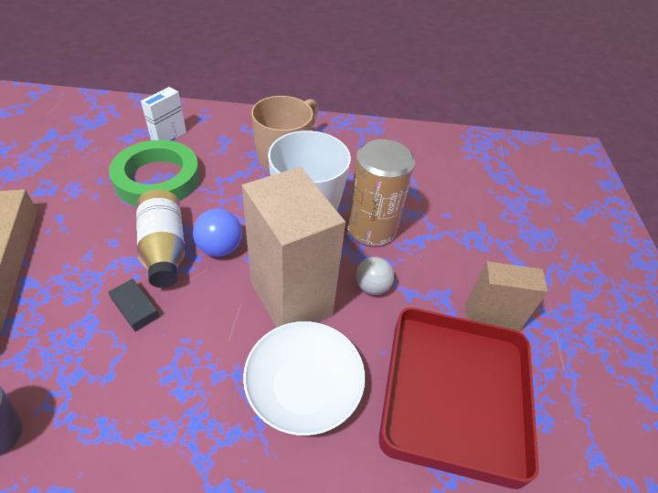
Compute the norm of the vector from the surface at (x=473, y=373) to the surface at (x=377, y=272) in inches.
~5.7 inches
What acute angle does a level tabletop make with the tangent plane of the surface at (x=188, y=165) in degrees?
~0 deg
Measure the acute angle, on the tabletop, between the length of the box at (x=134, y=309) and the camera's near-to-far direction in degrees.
~47 deg
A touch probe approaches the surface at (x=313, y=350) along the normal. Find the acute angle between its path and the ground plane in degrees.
~58 deg
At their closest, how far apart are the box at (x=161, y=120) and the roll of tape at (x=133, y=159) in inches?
~0.5 inches
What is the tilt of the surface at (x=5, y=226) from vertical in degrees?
~89 deg
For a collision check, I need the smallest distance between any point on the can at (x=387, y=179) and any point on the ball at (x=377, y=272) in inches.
~1.6 inches
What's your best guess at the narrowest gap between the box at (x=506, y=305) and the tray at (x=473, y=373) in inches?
~0.4 inches
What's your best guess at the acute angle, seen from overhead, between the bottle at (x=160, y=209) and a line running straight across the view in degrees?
~74 deg
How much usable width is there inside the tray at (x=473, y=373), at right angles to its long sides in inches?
~5.3 inches
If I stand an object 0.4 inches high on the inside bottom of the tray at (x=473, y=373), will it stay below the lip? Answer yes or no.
yes
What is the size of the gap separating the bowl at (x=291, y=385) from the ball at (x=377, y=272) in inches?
~2.7 inches
